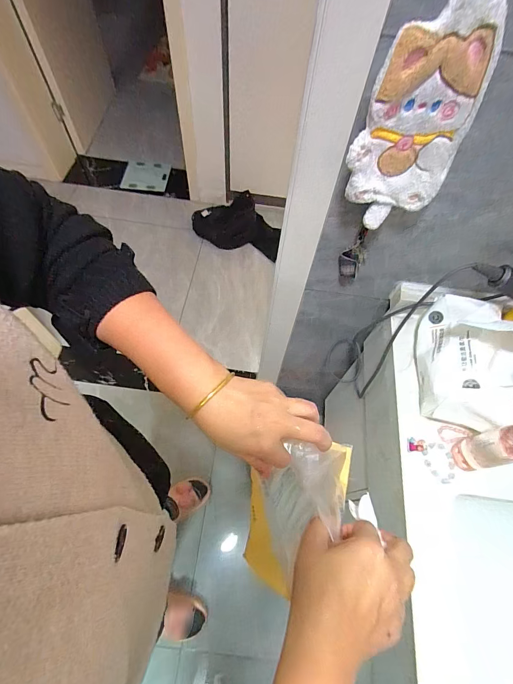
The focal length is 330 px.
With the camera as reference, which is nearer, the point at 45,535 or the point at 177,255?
the point at 45,535

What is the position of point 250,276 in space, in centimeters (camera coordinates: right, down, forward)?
(-3.0, -35.0, 178.8)

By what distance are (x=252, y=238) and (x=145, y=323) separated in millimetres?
1633

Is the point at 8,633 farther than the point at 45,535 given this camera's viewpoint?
No

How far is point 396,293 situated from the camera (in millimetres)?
667

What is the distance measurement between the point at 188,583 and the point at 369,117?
133.2 centimetres

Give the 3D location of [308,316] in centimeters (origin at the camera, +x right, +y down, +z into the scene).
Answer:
(12.3, -6.0, 78.5)

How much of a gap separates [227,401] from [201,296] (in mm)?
1393

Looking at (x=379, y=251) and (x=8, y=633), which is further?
(x=379, y=251)

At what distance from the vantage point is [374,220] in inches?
19.29

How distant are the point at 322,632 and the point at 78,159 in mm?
2777

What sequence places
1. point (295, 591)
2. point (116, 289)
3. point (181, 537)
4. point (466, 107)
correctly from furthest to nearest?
1. point (181, 537)
2. point (466, 107)
3. point (116, 289)
4. point (295, 591)

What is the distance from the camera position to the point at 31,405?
0.571 feet

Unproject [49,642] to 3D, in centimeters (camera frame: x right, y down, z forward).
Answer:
(-8.9, 12.9, 14.1)

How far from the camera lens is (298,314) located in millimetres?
781

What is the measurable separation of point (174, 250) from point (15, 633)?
1790 mm

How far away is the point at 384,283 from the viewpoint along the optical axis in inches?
25.78

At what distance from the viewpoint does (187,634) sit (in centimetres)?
99.6

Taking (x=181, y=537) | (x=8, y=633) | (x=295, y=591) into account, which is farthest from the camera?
(x=181, y=537)

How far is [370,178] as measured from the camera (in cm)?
42.9

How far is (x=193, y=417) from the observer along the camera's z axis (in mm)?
308

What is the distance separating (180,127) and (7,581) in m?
2.36

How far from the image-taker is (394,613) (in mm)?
247
